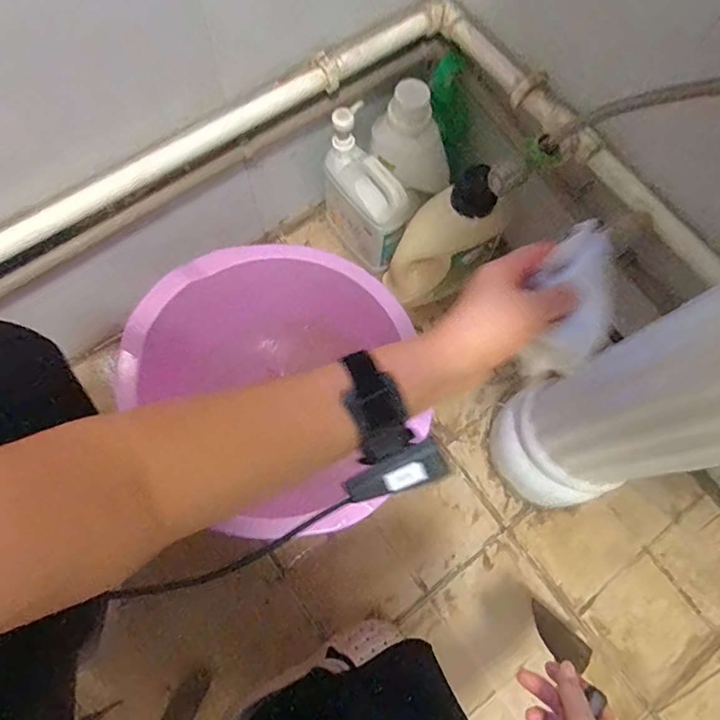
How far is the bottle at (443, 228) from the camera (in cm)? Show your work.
Edges: (497, 191), (394, 295)
Actual size ≈ 20.5 cm
Apparent size = √((497 − 394)² + (295 − 191)²) = 146 px
Focal length ≈ 500 px
Depth = focal length × actual size ÷ apparent size = 500 × 20.5 ÷ 146 = 70.2 cm
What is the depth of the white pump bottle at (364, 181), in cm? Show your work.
Edges: (341, 107), (381, 275)
Actual size ≈ 24.7 cm
Apparent size = √((381 − 341)² + (275 − 107)²) = 173 px
Depth = focal length × actual size ÷ apparent size = 500 × 24.7 ÷ 173 = 71.4 cm
